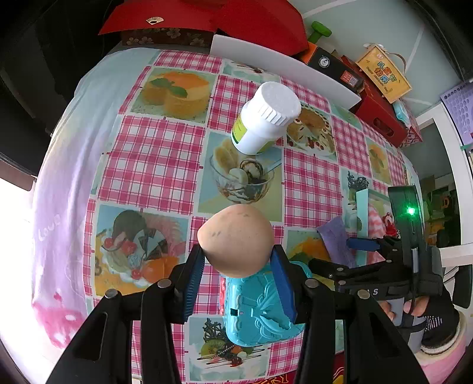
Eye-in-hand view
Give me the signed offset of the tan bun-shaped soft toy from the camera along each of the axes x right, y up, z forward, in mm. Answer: 1, -21, 103
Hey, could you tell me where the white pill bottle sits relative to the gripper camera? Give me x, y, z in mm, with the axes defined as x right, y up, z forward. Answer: 29, 85, 171
